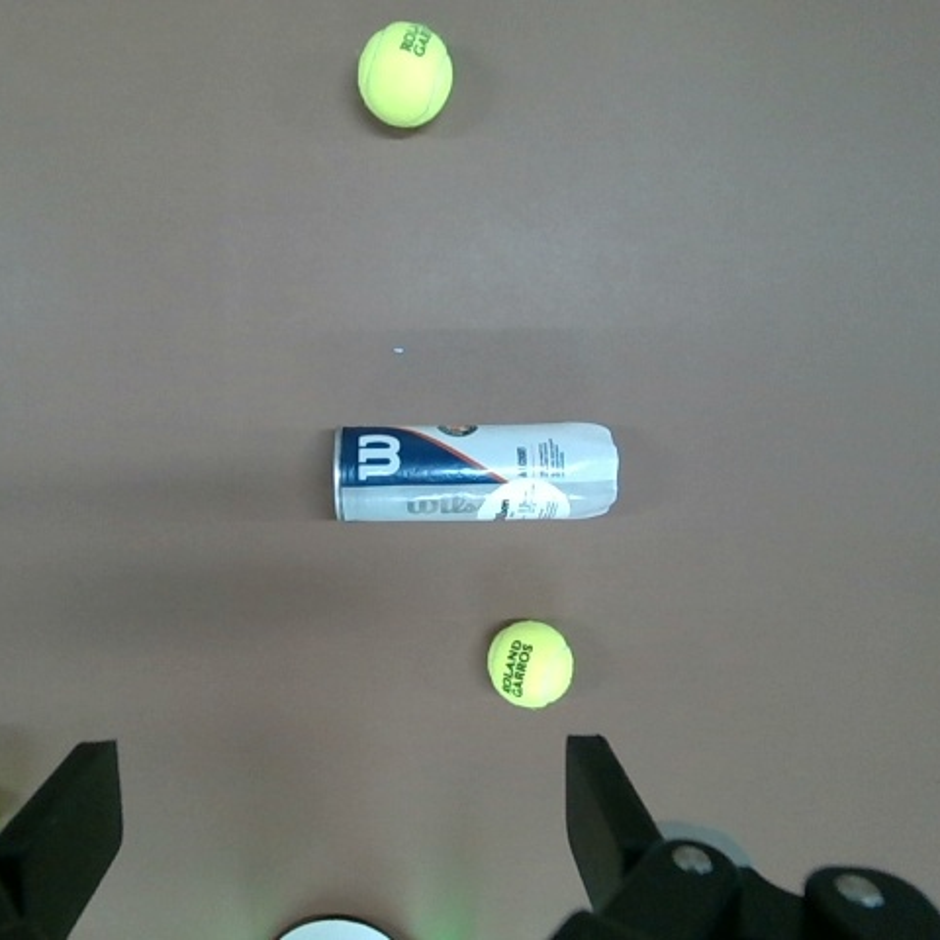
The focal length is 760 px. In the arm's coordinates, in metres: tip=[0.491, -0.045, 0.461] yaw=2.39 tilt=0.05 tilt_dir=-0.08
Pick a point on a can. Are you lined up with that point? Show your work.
Can: at (396, 470)
Where the gripper would land: (396, 474)
Error right in the picture ≈ 0.000 m
Error up in the picture ≈ 0.003 m
Picture right, in the arm's axes = (cos(yaw), sin(yaw)) = (cos(2.39), sin(2.39)) = (-0.731, 0.683)
Picture up, in the arm's axes = (-sin(yaw), cos(yaw)) = (-0.683, -0.731)
Move = error right × picture right + error up × picture up = 0.000 × (-0.731, 0.683) + 0.003 × (-0.683, -0.731) = (-0.002, -0.002) m
Goal = tip + move = (0.491, -0.045) + (-0.002, -0.002) = (0.489, -0.047) m
Distance to move = √((-0.002)² + (-0.002)²) = 0.003 m
Lined up (within 0.02 m)? 0.003 < 0.02, so yes
